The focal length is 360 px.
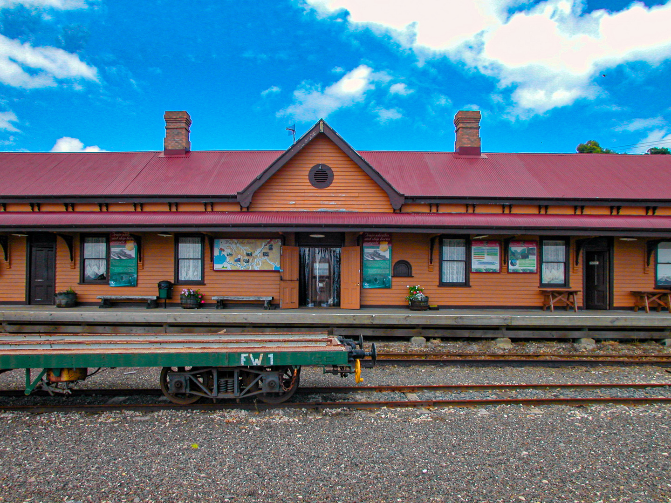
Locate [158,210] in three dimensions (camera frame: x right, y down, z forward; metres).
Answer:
(-6.15, -1.43, 12.37)

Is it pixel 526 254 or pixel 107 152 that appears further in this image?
pixel 107 152

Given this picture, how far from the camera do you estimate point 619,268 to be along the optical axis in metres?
12.6

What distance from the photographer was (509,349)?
9.54 meters

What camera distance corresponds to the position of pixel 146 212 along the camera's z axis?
12.1 metres

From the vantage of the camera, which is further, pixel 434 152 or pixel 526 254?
pixel 434 152

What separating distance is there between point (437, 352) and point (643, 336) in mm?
6082

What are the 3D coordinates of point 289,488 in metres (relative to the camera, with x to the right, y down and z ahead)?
(-0.47, 2.37, 3.62)

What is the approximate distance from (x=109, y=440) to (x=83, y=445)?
27cm

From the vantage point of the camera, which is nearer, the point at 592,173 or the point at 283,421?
the point at 283,421

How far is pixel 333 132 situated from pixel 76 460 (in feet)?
34.6

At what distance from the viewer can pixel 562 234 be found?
1120cm

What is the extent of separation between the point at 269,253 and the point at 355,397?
6.92 m

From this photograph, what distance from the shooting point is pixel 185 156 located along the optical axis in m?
15.4

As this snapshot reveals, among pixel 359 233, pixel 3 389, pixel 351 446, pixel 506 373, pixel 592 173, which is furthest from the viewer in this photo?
pixel 592 173

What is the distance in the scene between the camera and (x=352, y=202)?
485 inches

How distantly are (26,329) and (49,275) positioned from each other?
9.81 ft

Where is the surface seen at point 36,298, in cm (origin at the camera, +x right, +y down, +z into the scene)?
(-1012, 160, 1192)

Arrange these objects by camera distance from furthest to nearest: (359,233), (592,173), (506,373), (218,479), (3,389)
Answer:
(592,173) > (359,233) > (506,373) > (3,389) > (218,479)

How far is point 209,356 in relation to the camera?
4808mm

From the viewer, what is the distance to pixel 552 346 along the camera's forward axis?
996cm

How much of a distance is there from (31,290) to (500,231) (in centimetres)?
1536

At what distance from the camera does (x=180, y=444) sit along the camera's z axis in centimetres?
441
